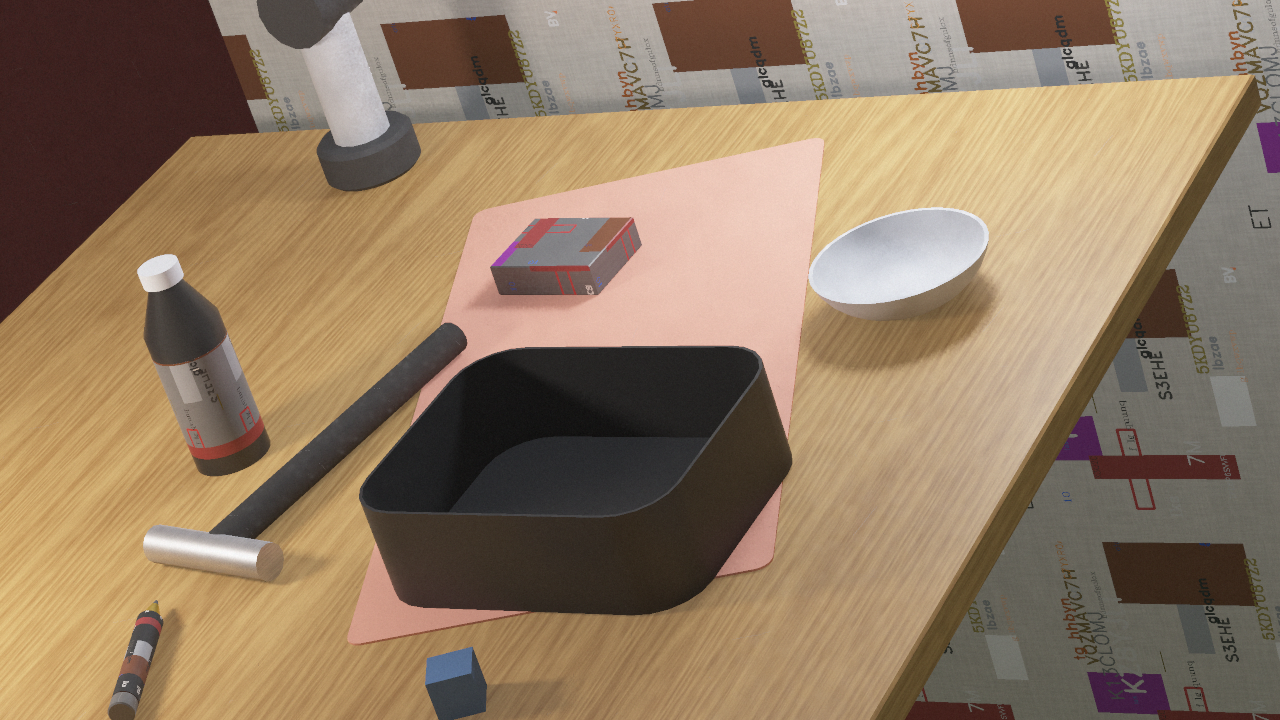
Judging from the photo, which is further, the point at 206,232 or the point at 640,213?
the point at 206,232

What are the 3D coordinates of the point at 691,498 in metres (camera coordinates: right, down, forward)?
(0.032, 0.087, 2.206)

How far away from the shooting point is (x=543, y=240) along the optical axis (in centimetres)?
266.4

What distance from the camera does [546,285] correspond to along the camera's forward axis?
263.6 cm

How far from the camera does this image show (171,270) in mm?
2485

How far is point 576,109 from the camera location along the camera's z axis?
3.051 m

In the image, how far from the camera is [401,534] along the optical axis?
2.273 metres

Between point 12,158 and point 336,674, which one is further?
point 12,158

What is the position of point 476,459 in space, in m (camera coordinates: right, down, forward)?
(-0.113, 0.069, 2.425)

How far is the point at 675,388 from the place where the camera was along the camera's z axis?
7.773 ft

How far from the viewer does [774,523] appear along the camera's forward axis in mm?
2267

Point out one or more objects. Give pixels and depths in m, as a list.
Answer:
- bottle [200, 372]: 2.505 m
- marker [136, 664]: 2.316 m

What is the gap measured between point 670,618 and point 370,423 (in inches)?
15.42

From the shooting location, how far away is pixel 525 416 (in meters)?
2.440

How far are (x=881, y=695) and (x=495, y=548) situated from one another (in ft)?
0.986

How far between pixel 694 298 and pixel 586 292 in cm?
9.5

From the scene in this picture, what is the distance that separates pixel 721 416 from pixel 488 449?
17.6cm

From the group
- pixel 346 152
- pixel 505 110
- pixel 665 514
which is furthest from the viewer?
pixel 505 110
